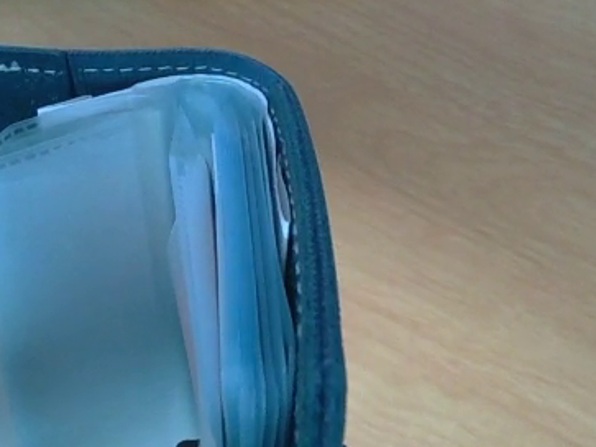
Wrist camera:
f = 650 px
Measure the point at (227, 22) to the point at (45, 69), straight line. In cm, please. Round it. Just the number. 26
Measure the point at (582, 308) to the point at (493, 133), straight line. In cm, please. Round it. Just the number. 10
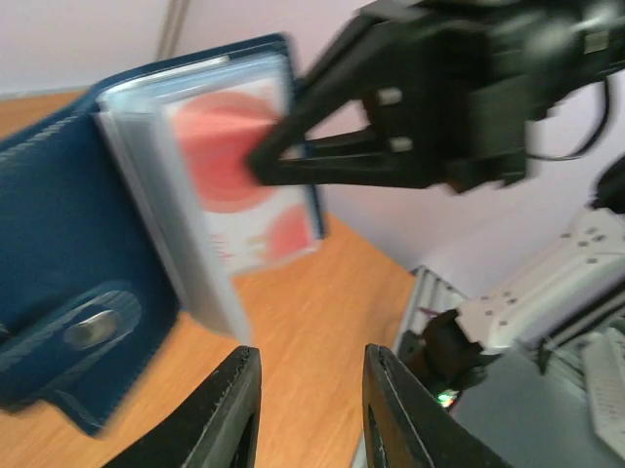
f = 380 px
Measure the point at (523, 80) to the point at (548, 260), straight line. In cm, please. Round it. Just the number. 35
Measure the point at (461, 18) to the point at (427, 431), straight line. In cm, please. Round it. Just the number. 13
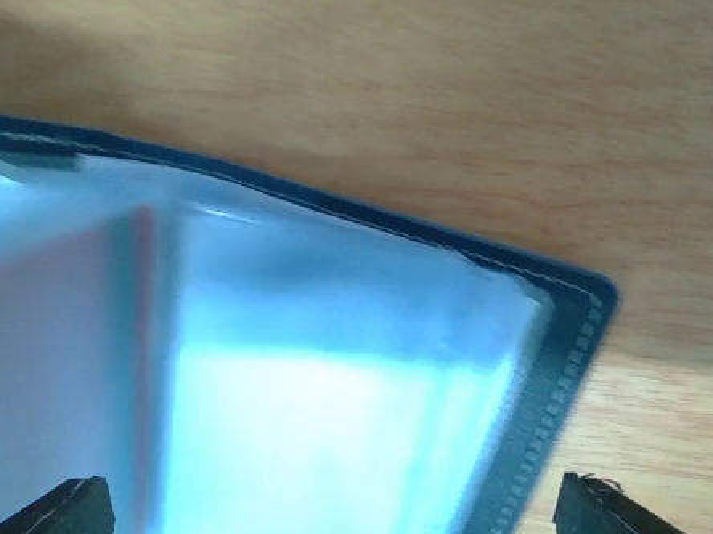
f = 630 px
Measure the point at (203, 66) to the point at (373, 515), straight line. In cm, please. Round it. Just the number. 10
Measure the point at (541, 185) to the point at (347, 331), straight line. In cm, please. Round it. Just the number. 4
